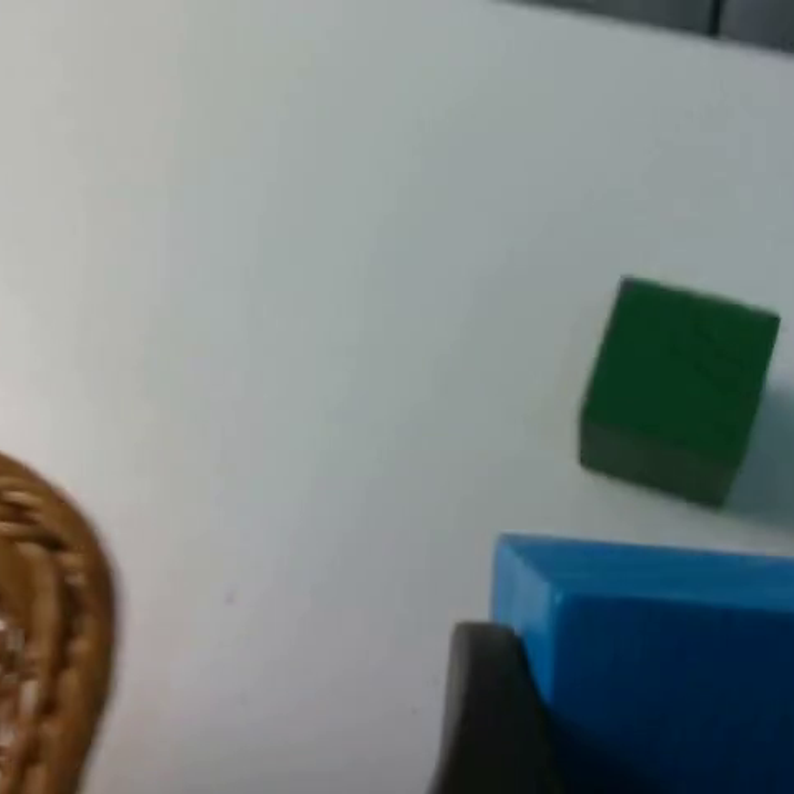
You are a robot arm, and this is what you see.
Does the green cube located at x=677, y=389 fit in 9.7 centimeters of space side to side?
yes

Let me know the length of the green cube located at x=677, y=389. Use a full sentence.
Lengthwise, the green cube located at x=677, y=389 comes in at around 7 centimeters.

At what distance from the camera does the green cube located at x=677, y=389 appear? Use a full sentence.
In this image, the depth of the green cube located at x=677, y=389 is roughly 31 centimeters.

